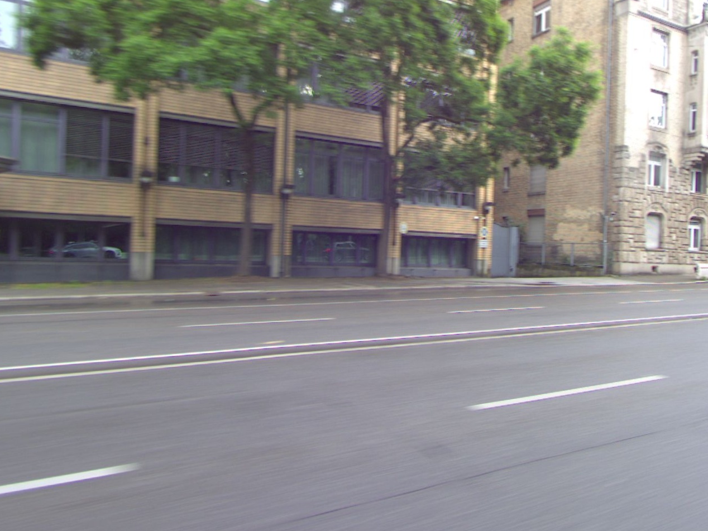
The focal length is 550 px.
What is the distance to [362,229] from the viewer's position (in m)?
28.4

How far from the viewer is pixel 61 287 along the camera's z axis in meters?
15.6

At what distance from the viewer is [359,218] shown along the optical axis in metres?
27.3

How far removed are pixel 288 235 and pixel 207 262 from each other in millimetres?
3779

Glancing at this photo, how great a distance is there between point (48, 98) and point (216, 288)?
36.6 ft

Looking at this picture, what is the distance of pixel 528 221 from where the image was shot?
3543cm

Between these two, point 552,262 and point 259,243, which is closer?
point 259,243

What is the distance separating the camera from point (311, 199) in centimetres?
2614

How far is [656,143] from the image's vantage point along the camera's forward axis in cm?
3020

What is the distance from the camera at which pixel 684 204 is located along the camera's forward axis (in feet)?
104

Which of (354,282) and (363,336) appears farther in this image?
(354,282)

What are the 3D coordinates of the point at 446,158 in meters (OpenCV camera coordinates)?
(3.70, -4.11, 21.58)

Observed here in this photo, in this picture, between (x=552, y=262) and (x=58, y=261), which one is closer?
(x=58, y=261)

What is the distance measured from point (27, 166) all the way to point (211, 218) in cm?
700

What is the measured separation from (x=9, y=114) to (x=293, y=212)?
37.8ft

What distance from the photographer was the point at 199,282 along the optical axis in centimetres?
1808

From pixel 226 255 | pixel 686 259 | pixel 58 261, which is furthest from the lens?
pixel 686 259

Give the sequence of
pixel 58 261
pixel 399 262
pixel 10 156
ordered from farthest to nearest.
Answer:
pixel 399 262, pixel 58 261, pixel 10 156

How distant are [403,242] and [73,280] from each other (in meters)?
16.3

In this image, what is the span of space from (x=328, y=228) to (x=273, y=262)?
11.9 ft

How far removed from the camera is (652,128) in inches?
1185

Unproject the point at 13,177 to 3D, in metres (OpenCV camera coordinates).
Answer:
(-12.53, -3.11, 20.82)

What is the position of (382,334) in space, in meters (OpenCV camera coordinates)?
(0.46, 1.03, 8.54)
